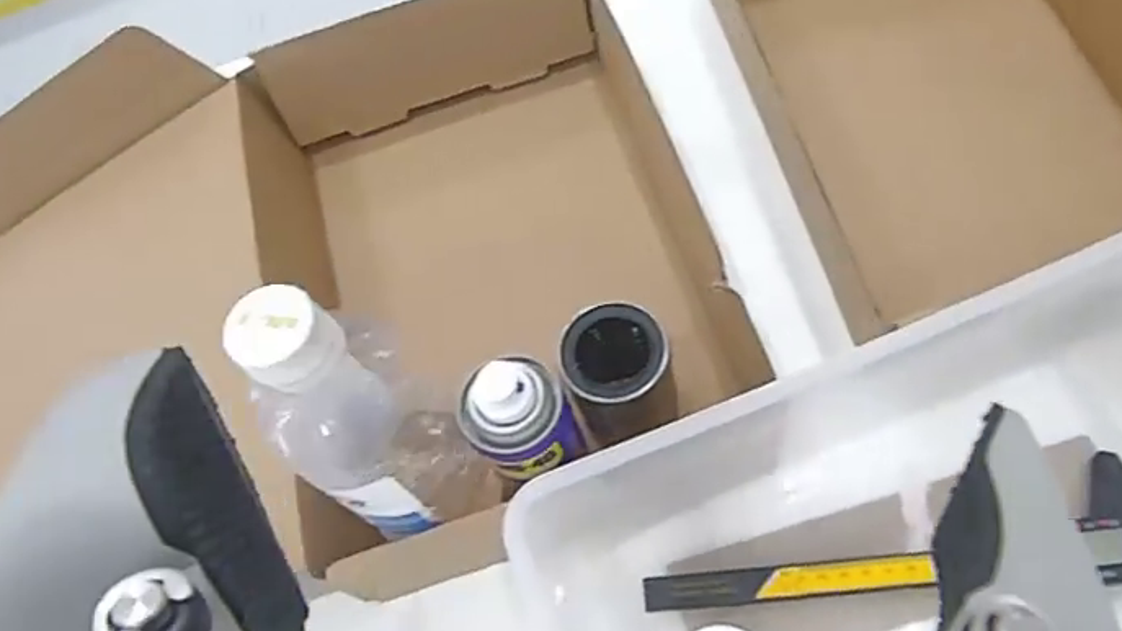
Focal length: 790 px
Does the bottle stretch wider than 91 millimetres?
no
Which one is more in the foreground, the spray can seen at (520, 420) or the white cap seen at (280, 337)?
The white cap is closest.
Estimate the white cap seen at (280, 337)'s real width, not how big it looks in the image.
My estimate is 33 millimetres.
